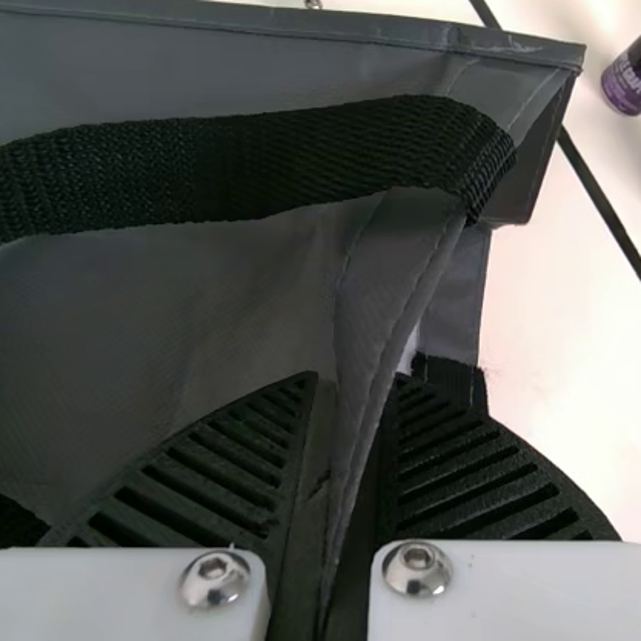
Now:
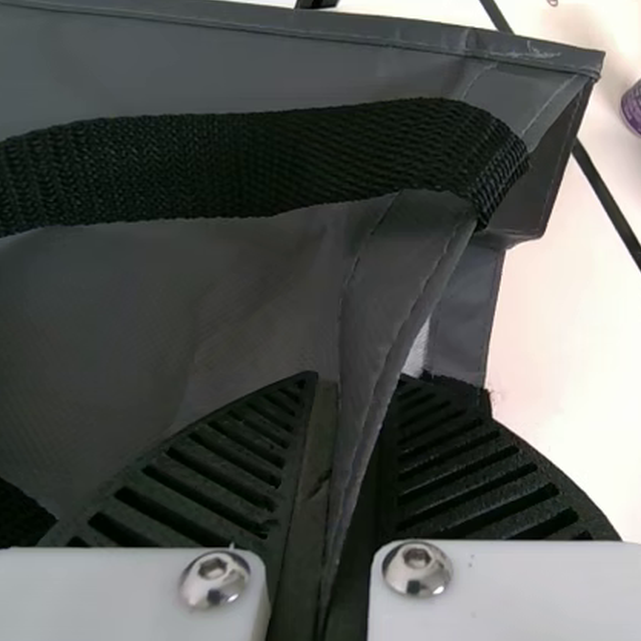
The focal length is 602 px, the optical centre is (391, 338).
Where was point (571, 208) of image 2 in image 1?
[553, 190]
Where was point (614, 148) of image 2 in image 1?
[594, 126]
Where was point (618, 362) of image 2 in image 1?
[600, 343]
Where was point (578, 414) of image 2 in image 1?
[560, 398]
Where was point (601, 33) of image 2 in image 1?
[581, 8]
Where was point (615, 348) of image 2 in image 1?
[597, 329]
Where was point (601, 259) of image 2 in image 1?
[582, 239]
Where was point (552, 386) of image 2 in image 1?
[533, 370]
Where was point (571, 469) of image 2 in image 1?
[553, 454]
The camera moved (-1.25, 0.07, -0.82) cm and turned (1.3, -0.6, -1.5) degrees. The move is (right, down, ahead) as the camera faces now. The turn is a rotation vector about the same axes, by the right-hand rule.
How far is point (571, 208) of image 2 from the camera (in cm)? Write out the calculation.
Same point in image 1: (553, 190)
Lens distortion: small
Without the rotation = (553, 190) rotated by (-1.3, 0.6, 1.5) degrees = (563, 208)
Parallax in x = 563 − 571 = -8 px, too small to triangulate
Estimated depth ≈ 52.6 cm
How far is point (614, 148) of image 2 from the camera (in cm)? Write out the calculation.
Same point in image 1: (594, 126)
Lens distortion: small
Without the rotation = (594, 126) rotated by (-1.3, 0.6, 1.5) degrees = (605, 146)
Parallax in x = 605 − 614 = -9 px, too small to triangulate
Estimated depth ≈ 57.4 cm
